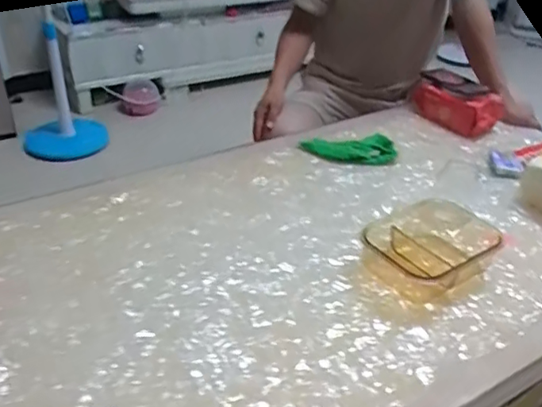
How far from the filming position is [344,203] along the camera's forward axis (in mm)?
1018

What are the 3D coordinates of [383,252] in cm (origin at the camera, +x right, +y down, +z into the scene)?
(17.8, 7.7, 90.1)

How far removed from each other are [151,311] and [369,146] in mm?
599

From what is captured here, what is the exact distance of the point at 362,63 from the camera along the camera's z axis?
5.318 ft

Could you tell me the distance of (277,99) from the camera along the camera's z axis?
1395mm

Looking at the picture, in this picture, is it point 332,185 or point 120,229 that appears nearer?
point 120,229

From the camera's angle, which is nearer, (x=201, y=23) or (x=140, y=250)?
(x=140, y=250)

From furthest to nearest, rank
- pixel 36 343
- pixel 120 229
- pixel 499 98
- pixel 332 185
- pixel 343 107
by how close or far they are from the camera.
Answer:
pixel 343 107 > pixel 499 98 > pixel 332 185 > pixel 120 229 > pixel 36 343

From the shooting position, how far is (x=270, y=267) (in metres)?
0.87

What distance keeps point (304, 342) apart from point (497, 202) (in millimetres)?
523

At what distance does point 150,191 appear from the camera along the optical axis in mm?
1008

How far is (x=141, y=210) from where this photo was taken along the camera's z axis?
94.6cm

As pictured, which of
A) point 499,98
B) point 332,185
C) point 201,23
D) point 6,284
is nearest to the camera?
point 6,284

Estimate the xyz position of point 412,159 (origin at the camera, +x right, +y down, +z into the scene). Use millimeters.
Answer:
(291, -91, 1177)

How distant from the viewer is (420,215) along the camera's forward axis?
0.98m

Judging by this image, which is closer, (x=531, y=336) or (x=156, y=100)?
(x=531, y=336)

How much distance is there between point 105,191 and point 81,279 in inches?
9.34

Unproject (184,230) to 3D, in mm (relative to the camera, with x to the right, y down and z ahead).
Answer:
(-139, 43, 919)

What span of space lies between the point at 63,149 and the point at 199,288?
1.31m

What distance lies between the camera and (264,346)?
0.74 metres

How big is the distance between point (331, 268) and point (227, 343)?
8.75 inches

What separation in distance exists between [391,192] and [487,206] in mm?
179

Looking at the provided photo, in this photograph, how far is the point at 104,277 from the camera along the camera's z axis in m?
0.83
